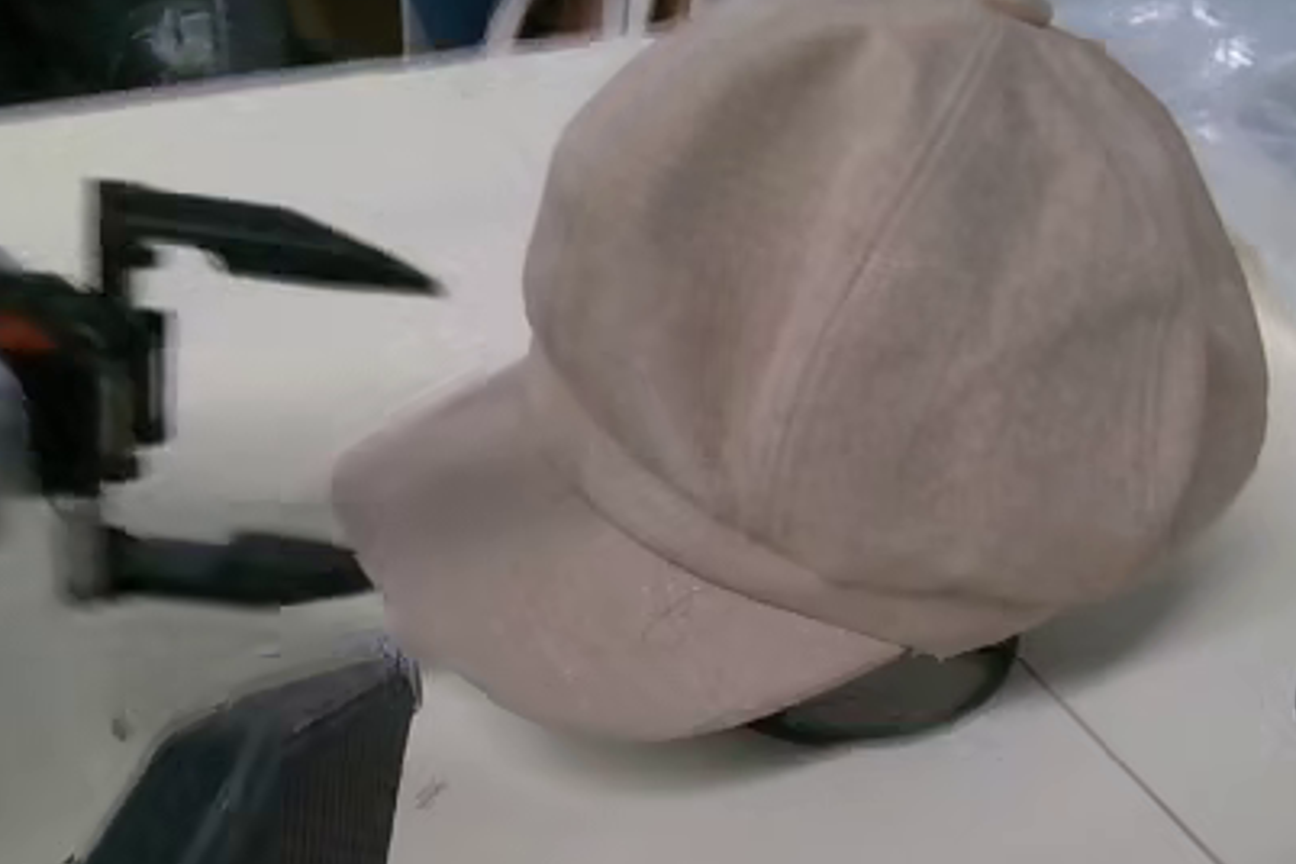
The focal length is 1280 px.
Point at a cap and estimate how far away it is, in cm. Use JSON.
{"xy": [891, 372], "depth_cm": 29.0}
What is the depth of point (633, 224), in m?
0.29
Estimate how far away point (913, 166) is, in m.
0.29
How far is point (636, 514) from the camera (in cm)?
31.4
